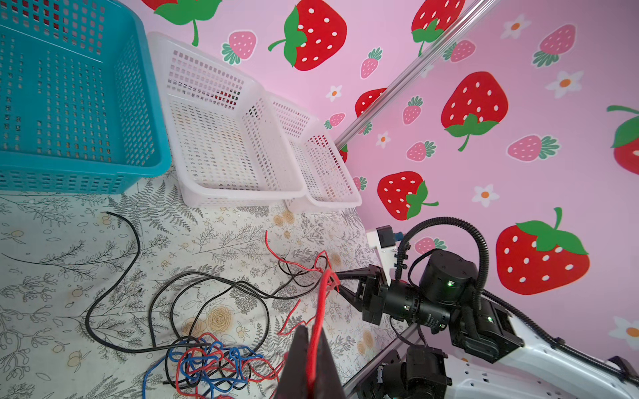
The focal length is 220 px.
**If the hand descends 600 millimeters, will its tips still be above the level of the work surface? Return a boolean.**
false

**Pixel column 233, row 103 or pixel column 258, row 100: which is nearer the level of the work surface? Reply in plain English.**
Of pixel column 233, row 103 and pixel column 258, row 100, pixel column 233, row 103 is lower.

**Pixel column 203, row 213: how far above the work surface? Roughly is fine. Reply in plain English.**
Measured up from the work surface, pixel column 203, row 213 is at 0 millimeters.

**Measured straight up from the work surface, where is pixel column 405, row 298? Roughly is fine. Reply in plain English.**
Relative to the work surface, the height of pixel column 405, row 298 is 207 millimeters.

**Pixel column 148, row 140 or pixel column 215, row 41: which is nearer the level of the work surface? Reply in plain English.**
Of pixel column 148, row 140 and pixel column 215, row 41, pixel column 148, row 140 is lower.

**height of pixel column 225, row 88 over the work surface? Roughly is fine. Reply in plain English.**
Pixel column 225, row 88 is 62 millimeters above the work surface.

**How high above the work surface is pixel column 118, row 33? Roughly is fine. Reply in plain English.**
Relative to the work surface, the height of pixel column 118, row 33 is 69 millimeters.

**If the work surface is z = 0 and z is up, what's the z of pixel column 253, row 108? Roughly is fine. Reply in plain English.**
Relative to the work surface, the height of pixel column 253, row 108 is 63 millimeters.

